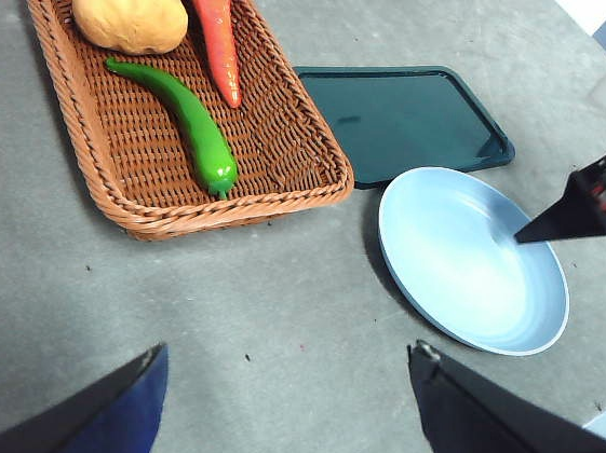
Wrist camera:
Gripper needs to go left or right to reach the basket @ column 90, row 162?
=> Left, I think.
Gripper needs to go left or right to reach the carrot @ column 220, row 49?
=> Left, I think.
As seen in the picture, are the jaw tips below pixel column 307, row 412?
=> No.
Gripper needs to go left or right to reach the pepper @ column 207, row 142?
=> Left, I think.
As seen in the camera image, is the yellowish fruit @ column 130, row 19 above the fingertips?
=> Yes.
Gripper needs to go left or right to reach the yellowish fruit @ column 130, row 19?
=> Left, I think.
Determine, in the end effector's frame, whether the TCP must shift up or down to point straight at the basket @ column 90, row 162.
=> It's up.
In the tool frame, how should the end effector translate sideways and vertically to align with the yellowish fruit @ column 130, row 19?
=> You'd move 0.131 m left and 0.114 m up.
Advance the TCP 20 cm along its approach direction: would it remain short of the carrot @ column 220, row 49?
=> yes
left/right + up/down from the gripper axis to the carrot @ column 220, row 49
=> Go 0.063 m left and 0.094 m up.
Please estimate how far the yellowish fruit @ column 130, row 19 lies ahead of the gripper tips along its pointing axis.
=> 0.328 m forward.
